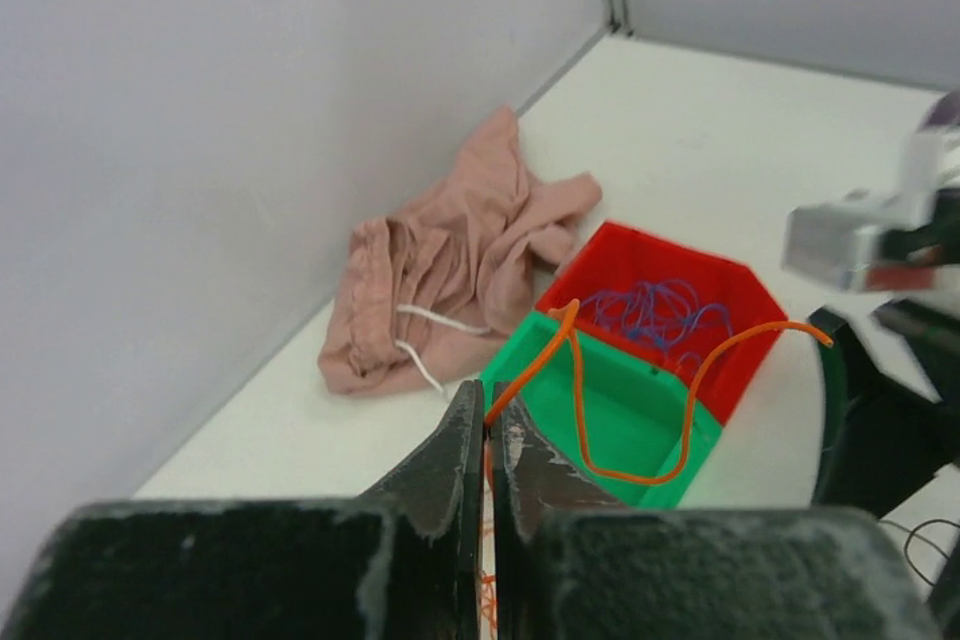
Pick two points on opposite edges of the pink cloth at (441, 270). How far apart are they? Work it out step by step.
True size ≈ 32.8 cm
Edges: (339, 393), (526, 169)
Size in pixels = √((526 - 339)² + (393 - 169)²) = 292 px
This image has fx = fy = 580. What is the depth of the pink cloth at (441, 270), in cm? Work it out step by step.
Distance = focal length × true size / size in pixels = 580 × 32.8 / 292 = 65.2 cm
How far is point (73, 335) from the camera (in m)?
0.533
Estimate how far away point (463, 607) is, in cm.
5.7
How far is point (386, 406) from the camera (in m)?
0.596
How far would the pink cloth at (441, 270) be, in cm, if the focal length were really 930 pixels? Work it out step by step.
Distance = focal length × true size / size in pixels = 930 × 32.8 / 292 = 104.5 cm
